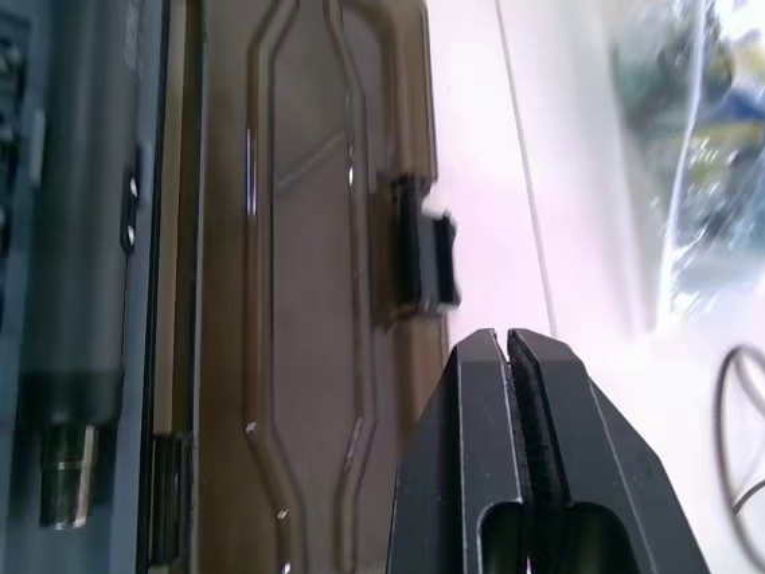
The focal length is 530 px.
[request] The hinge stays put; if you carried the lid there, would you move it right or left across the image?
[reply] left
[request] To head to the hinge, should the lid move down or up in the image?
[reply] down
